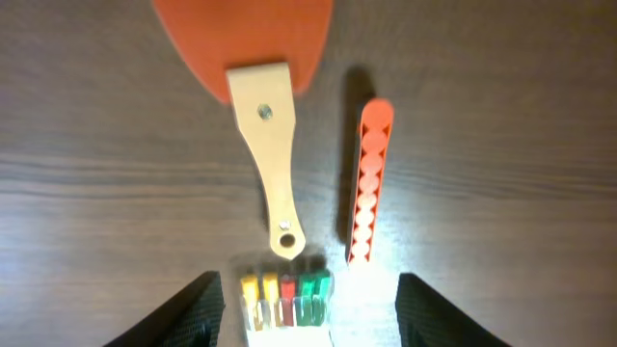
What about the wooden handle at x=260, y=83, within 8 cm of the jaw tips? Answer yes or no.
No

